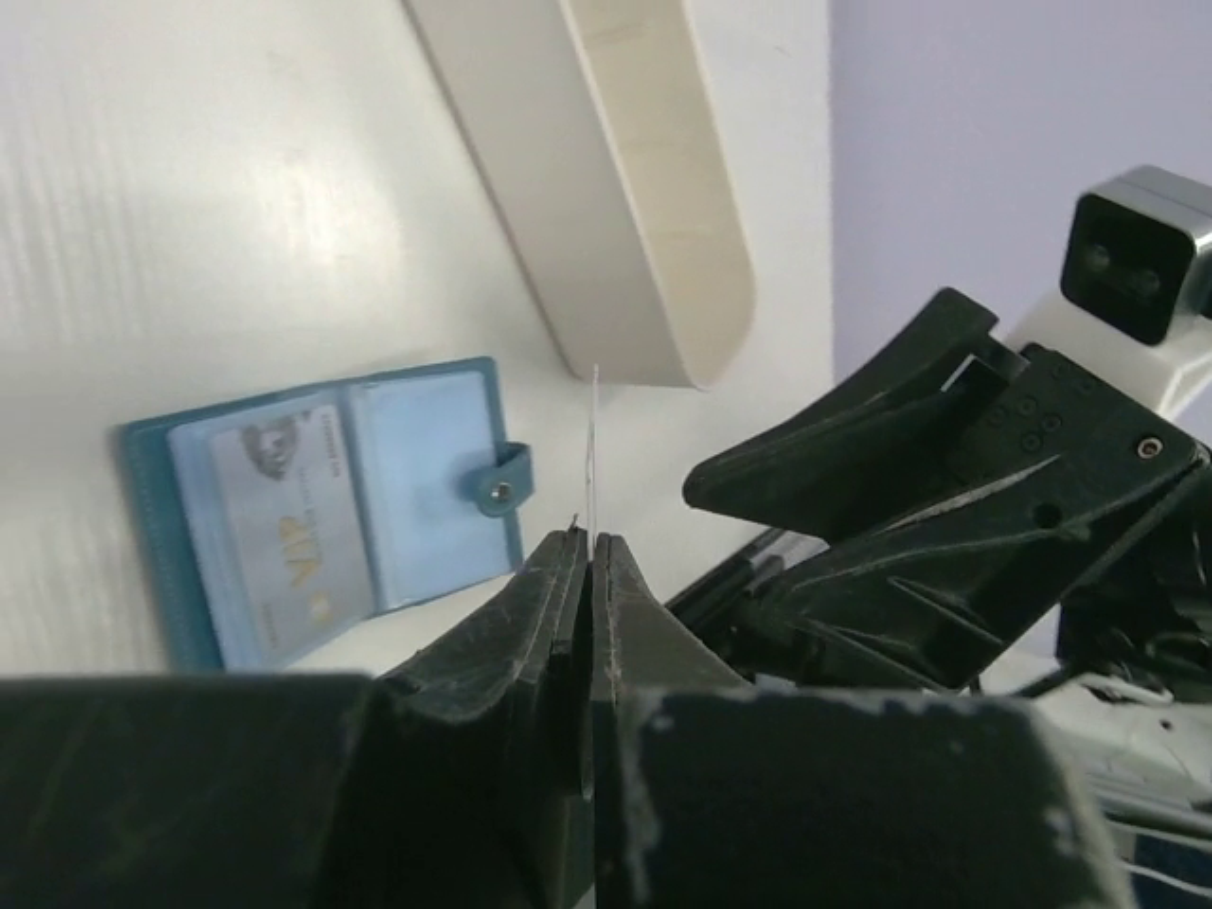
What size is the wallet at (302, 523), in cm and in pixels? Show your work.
True size ≈ 15.3 cm
Edge pixels: (146, 557), (531, 475)
Apparent size = √((531 − 146)² + (557 − 475)²) = 394 px
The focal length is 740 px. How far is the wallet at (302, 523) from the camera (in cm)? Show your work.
Distance from the camera = focal length × true size ÷ apparent size = 740 × 15.3 ÷ 394 = 28.7 cm
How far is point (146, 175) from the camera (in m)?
0.24
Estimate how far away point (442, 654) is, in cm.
8.4
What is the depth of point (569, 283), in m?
0.37
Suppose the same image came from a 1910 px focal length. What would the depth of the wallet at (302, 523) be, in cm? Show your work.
Distance from the camera = focal length × true size ÷ apparent size = 1910 × 15.3 ÷ 394 = 74.2 cm
